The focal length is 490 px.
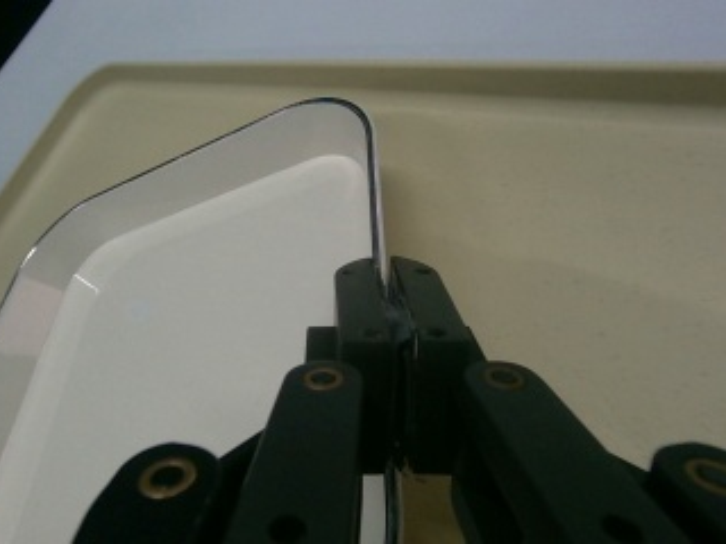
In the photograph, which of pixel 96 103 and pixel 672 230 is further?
pixel 96 103

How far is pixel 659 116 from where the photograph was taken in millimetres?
127

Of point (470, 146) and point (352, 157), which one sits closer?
point (470, 146)

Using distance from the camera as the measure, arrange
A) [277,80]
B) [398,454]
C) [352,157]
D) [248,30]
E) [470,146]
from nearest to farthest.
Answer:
[398,454], [470,146], [352,157], [277,80], [248,30]

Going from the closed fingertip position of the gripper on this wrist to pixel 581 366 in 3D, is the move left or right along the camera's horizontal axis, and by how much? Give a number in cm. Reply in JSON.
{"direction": "right", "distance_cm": 4.5}

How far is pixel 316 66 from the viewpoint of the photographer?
18.7cm

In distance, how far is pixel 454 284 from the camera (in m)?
0.135

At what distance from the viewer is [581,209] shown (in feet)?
0.416

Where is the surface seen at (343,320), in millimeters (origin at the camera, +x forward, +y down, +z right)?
(83, 8, -3)

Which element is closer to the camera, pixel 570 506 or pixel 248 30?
pixel 570 506

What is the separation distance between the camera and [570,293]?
0.394 ft

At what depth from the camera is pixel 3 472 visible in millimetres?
191

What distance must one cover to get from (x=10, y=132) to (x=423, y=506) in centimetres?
40.0

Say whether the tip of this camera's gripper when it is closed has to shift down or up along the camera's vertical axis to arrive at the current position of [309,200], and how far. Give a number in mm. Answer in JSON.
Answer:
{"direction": "up", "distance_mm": 31}

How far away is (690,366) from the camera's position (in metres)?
0.103

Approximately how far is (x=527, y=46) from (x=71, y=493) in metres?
0.217

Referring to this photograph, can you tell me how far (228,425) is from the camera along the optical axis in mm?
142

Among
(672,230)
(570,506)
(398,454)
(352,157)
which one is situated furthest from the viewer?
(352,157)

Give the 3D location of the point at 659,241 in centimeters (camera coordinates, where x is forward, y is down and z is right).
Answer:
(11.6, -0.7, 6.8)

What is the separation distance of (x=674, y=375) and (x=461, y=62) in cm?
10.4

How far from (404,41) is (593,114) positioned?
0.085 metres

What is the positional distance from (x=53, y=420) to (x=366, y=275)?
16.4 cm

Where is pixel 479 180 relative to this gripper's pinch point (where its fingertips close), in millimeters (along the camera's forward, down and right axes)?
(31, -33, 30)

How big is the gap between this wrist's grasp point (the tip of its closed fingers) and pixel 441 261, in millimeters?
34

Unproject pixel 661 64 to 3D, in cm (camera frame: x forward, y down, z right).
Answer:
(12.2, -5.0, 7.2)

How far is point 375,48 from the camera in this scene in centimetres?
19.7
